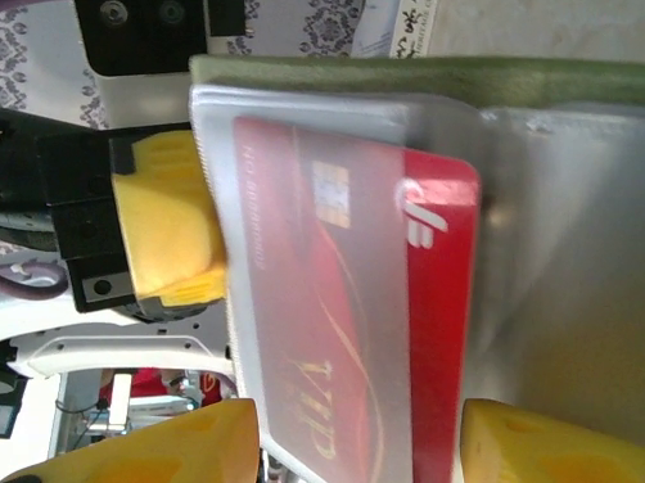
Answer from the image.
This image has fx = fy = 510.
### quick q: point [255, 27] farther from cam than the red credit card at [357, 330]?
Yes.

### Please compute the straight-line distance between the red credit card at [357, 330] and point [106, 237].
About 5.0 inches.

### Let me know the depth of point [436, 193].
About 3.0 inches.

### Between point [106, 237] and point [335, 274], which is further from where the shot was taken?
Point [106, 237].

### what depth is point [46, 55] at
About 25.6 inches.

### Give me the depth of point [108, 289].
About 7.8 inches.

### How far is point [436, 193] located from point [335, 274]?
About 1.1 inches.

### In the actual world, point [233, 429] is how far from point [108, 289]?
About 5.4 inches.

